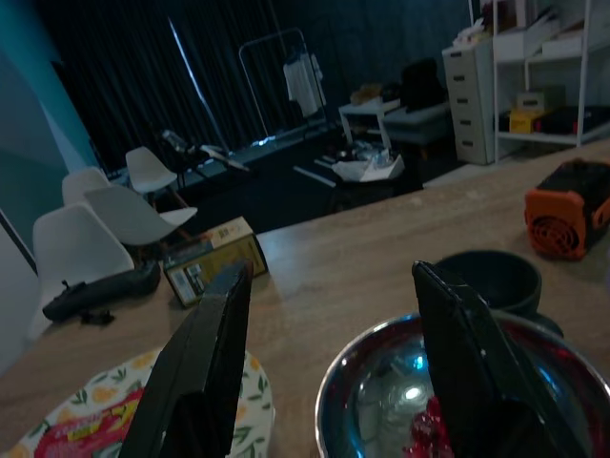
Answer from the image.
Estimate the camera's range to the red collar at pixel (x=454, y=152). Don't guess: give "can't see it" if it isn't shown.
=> can't see it
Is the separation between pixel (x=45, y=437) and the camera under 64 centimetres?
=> yep
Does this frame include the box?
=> yep
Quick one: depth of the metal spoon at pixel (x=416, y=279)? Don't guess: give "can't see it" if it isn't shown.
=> can't see it
